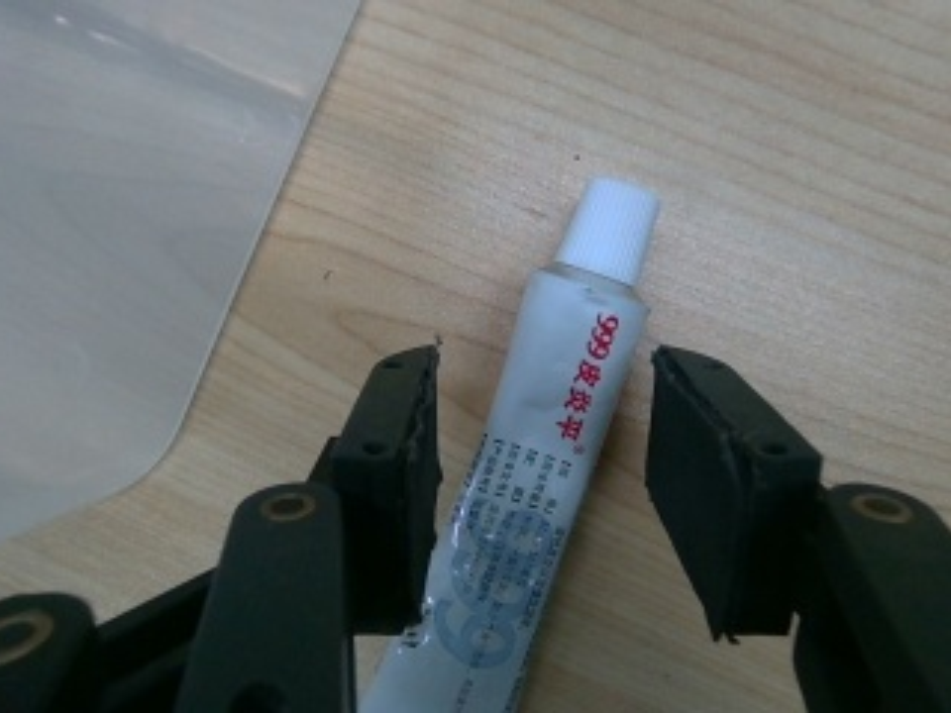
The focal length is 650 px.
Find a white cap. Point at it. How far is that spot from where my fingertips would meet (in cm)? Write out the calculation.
Where the fingertips would meet: at (543, 393), depth ~ 11.2 cm
White cap: at (613, 227), depth ~ 11.3 cm
Forward = object depth - fingertip depth = 11.3 - 11.2 = 0.1 cm
Right of the fingertips ~ 1.2 cm
Down from the fingertips ~ -2.9 cm
Distance = sqrt(forward**2 + right**2 + down**2) = sqrt(0.1**2 + 1.2**2 + (-2.9)**2) = 3.1 cm
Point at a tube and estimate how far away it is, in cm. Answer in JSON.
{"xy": [563, 432], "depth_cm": 10.9}
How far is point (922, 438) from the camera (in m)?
0.124
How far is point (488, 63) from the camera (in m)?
0.128
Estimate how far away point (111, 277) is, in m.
0.133
